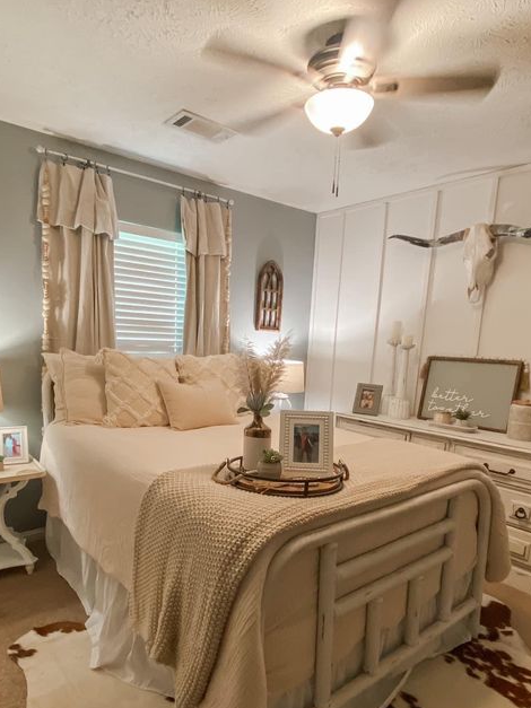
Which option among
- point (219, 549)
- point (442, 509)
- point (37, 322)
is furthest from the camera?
point (37, 322)

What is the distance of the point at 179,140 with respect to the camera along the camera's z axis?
2.95 m

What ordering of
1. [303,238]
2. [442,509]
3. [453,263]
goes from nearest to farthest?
1. [442,509]
2. [453,263]
3. [303,238]

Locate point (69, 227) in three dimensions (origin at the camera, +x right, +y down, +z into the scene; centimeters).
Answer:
(-122, -75, 295)

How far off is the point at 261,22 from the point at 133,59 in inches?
23.8

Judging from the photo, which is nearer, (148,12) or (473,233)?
(148,12)

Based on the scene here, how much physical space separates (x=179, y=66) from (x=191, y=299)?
5.26ft

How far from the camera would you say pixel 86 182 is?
3.01 meters

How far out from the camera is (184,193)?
11.6 feet

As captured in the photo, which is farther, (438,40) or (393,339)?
(393,339)

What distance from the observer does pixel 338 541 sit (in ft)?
4.36

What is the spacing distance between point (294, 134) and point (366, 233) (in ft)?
4.71

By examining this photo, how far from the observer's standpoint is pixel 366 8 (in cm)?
177

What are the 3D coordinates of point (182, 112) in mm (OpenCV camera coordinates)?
(-439, -1215, 2588)

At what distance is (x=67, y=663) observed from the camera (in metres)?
1.73

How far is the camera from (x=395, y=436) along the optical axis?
3.23m

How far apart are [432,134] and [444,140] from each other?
4.7 inches

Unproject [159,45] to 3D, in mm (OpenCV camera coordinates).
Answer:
(-430, -1202, 2035)

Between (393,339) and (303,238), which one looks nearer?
(393,339)

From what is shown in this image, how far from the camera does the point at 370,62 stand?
2.03 metres

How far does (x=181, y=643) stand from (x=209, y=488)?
0.48m

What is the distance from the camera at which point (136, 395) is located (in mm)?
2653

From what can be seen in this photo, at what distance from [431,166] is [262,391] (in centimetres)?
220
